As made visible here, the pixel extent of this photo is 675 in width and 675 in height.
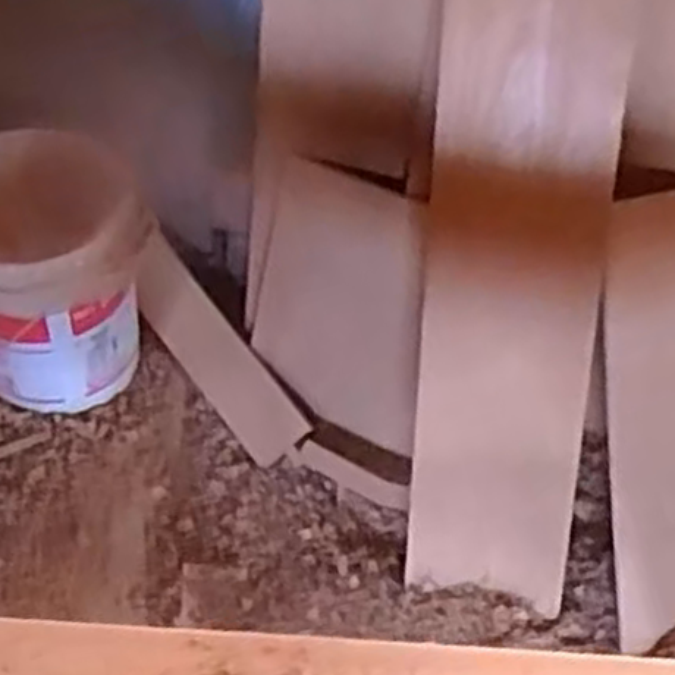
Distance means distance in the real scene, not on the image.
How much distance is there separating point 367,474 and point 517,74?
27.33 inches

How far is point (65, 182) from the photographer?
1.801 m

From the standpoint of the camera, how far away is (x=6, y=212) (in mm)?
1808

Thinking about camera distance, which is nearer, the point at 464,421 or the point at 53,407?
the point at 464,421

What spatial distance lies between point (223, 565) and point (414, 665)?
1.102 meters

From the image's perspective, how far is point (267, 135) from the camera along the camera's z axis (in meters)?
1.671

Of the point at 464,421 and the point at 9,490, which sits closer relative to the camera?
the point at 464,421

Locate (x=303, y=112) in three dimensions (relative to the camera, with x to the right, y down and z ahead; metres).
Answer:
(-0.053, -0.329, 1.653)

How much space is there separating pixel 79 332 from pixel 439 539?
2.034 feet

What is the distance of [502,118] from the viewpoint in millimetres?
1358

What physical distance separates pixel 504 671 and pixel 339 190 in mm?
1099

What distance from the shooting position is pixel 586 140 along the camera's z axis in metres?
1.323

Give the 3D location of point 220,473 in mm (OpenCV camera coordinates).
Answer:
(-192, 224, 1794)

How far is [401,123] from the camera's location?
5.188ft

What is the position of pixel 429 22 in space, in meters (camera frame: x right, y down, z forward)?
(0.124, -0.432, 1.575)

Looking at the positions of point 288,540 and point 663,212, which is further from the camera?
point 288,540

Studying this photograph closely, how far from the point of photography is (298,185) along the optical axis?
1.688 m

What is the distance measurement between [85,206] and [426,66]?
0.599 meters

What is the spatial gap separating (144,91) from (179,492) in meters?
0.692

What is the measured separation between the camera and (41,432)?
180.7 centimetres

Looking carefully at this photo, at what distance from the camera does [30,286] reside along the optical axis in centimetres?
155.1
